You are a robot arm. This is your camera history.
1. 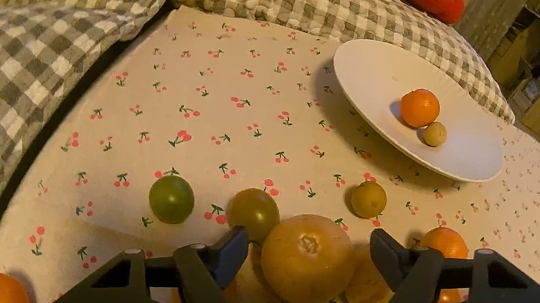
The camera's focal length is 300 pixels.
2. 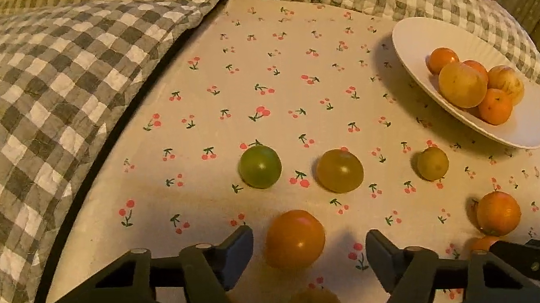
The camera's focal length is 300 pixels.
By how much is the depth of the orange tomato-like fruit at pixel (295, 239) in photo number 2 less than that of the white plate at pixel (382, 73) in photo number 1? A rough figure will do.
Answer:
7 inches.
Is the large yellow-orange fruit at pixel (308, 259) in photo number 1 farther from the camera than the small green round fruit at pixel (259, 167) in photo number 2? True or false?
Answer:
False.
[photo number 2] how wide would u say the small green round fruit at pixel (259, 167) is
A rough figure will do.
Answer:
1 inch.
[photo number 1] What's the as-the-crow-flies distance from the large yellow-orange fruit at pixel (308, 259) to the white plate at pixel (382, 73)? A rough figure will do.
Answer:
10 inches.
